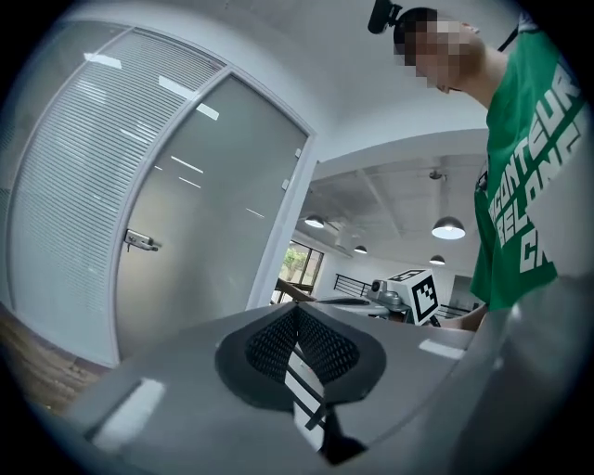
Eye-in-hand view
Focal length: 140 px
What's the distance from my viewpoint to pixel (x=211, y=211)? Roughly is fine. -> 78 cm
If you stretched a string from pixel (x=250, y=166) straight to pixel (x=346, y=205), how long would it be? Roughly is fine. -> 410 cm
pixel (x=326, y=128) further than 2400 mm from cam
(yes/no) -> No
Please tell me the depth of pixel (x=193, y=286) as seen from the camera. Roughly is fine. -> 74 cm
